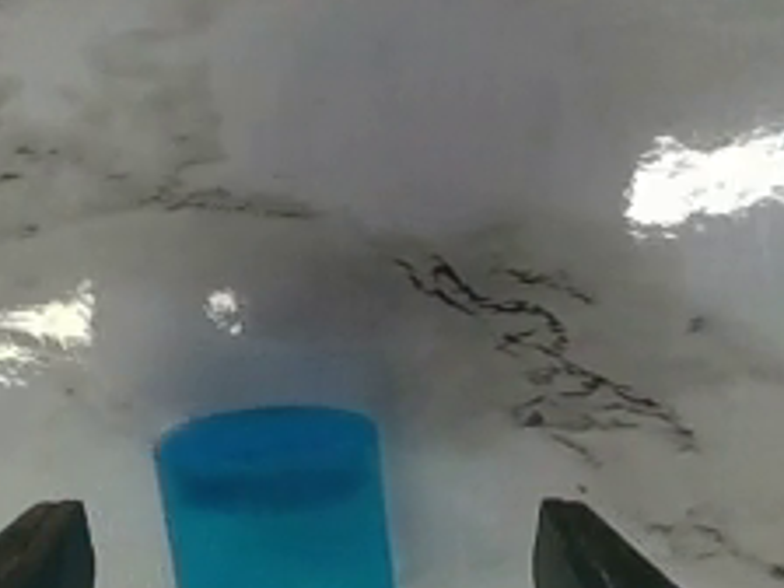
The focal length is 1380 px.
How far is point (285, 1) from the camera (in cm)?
14.2
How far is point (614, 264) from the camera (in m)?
0.155
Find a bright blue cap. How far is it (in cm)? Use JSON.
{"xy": [274, 505], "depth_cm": 15.4}
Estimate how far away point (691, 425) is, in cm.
16.5
